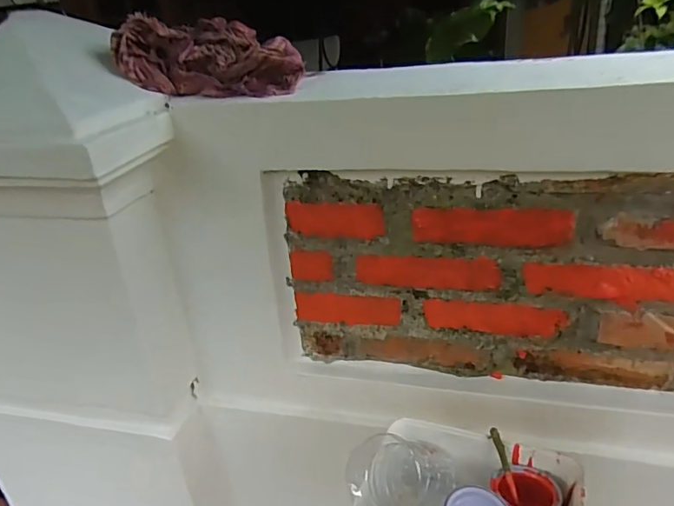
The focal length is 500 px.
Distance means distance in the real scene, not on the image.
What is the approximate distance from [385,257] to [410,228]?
0.044 metres

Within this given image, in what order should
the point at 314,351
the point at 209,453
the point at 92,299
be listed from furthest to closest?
the point at 92,299
the point at 209,453
the point at 314,351

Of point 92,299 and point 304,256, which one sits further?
point 92,299

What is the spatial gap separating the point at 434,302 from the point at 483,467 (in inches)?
6.96

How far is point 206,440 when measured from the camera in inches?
28.47

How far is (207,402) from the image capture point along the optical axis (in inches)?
27.58

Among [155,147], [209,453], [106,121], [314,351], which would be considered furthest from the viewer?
[209,453]

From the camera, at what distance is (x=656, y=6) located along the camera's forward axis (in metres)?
1.645

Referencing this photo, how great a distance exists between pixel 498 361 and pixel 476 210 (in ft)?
0.635

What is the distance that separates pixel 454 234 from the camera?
1.714 ft

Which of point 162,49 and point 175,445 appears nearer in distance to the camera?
point 162,49

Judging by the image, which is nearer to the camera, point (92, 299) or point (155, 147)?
point (155, 147)

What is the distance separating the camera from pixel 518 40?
2.460 meters

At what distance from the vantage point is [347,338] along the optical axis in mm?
624

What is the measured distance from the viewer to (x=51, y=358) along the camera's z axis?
796mm

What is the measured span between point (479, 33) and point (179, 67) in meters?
1.597

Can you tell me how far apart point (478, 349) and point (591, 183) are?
225mm

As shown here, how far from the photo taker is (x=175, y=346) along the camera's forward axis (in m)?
0.663

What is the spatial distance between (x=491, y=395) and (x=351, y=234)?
0.858 feet

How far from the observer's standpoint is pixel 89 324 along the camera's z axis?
0.820 m

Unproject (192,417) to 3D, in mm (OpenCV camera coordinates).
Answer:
(-196, 222, 676)

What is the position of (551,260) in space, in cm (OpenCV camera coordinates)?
(21.7, 0.7, 51.2)

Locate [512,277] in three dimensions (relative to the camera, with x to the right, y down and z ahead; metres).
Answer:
(0.186, 0.026, 0.536)
